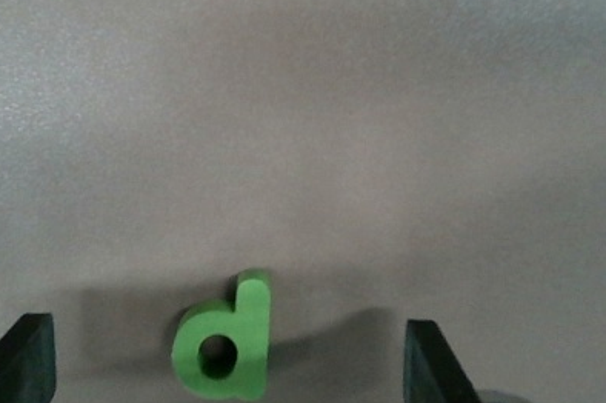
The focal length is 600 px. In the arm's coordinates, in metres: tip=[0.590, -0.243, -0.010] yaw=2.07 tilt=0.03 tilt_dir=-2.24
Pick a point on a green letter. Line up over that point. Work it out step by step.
Green letter: pixel (223, 368)
Where the gripper would land: (230, 347)
Gap right in the image ≈ -0.001 m
Gap up in the image ≈ -0.003 m
Image right, in the arm's axes = (cos(yaw), sin(yaw)) = (cos(2.07), sin(2.07)) = (-0.479, 0.878)
Image up, in the arm's axes = (-sin(yaw), cos(yaw)) = (-0.878, -0.479)
Move = gap right * image right + gap up * image up = -0.001 * (-0.479, 0.878) + (-0.003) * (-0.878, -0.479) = (0.003, 0.001) m
Goal = tip + move = (0.590, -0.243) + (0.003, 0.001) = (0.593, -0.242) m
Distance to move = sqrt(0.003^2 + 0.001^2) = 0.003 m
Lined up already (within 0.02 m)? 0.003 < 0.02, so yes
